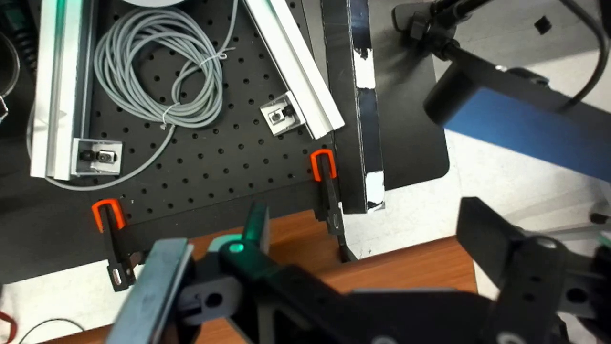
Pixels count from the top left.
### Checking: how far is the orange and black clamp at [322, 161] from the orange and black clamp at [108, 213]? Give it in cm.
27.1

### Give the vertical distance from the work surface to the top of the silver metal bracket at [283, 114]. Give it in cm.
2.7

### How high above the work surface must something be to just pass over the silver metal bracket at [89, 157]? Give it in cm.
3.8

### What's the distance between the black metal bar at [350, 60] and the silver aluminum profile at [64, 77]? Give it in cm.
33.5

